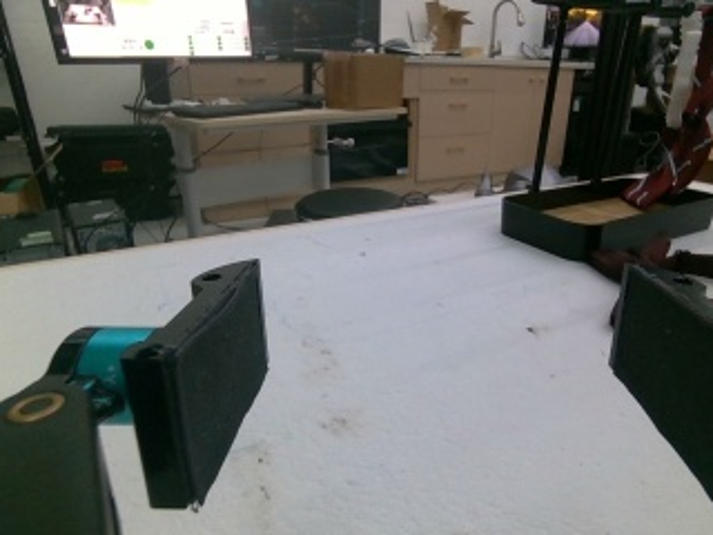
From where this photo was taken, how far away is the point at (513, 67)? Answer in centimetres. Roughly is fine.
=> Around 251 centimetres
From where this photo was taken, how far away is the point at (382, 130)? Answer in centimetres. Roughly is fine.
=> Around 226 centimetres
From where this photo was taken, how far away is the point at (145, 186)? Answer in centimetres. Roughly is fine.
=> Around 207 centimetres
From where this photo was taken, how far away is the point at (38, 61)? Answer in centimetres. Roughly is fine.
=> Around 235 centimetres
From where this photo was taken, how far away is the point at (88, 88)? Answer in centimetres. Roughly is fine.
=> Around 245 centimetres
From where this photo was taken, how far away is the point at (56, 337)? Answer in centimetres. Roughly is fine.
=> Around 29 centimetres
